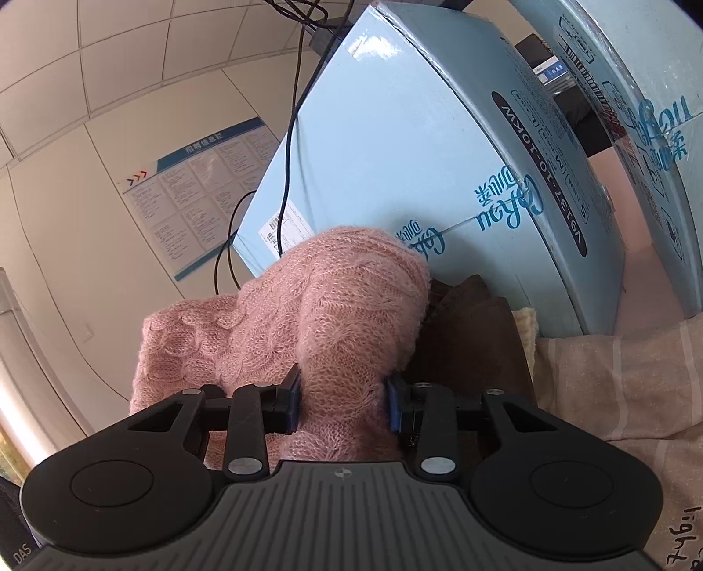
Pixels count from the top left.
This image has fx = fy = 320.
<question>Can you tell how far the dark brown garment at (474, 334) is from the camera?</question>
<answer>Somewhere near 16.5 centimeters.</answer>
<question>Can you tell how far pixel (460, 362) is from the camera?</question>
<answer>Somewhere near 16.0 centimeters.</answer>
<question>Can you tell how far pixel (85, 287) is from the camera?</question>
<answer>Somewhere near 145.2 centimeters.</answer>
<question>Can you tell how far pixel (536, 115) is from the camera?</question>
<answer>Somewhere near 17.7 centimeters.</answer>
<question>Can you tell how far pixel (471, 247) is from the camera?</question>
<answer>Somewhere near 19.7 centimeters.</answer>
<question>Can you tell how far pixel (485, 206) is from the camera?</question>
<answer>Somewhere near 17.0 centimeters.</answer>
